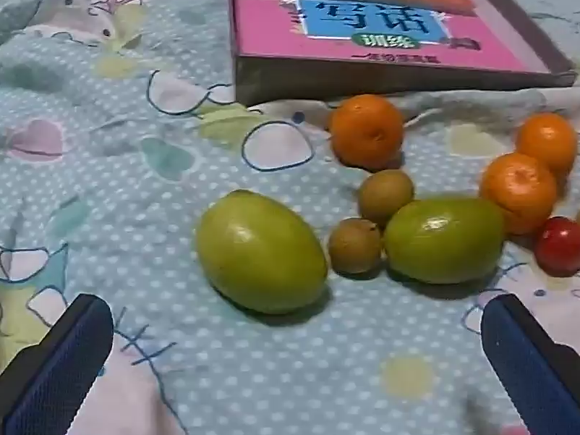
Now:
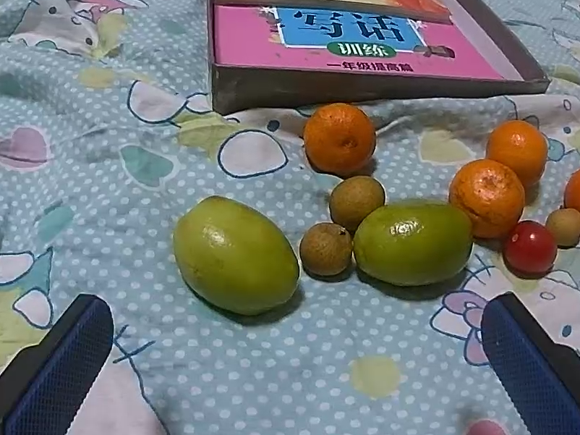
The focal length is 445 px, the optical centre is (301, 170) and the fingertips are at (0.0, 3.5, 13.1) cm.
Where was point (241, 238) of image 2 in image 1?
[266, 234]
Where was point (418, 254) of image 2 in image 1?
[450, 250]
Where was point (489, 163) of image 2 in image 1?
[520, 157]
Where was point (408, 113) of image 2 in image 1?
[437, 106]
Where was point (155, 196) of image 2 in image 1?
[176, 190]
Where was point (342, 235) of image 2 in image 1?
[372, 231]
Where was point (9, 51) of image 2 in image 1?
[24, 42]
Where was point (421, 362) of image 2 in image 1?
[454, 363]
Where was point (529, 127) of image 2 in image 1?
[559, 120]
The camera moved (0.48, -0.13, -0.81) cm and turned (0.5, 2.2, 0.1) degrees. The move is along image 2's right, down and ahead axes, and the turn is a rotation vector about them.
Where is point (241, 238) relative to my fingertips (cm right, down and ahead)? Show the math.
In image 1: (266, 234)
Lens distortion: too large to triangulate
Estimated depth ≈ 15.9 cm
Right of the camera = (x - centre x) * depth / focal length = (241 - 301) * 15.9 / 445 = -2.1 cm
Down from the camera = (y - centre y) * depth / focal length = (238 - 170) * 15.9 / 445 = 2.4 cm
Offset = (right, down, depth) - fingertips = (-2.1, 2.4, 15.9) - (0.0, 3.5, 13.1) = (-2.1, -1.1, 2.8) cm
Between the fingers? no
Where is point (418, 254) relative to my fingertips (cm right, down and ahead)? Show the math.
In image 1: (450, 250)
Lens distortion: too large to triangulate
Estimated depth ≈ 17.6 cm
Right of the camera ≈ 4.8 cm
Down from the camera ≈ 3.5 cm
Offset = (right, down, depth) - fingertips = (4.8, 3.5, 17.6) - (0.0, 3.5, 13.1) = (4.8, 0.0, 4.5) cm
Between the fingers? no
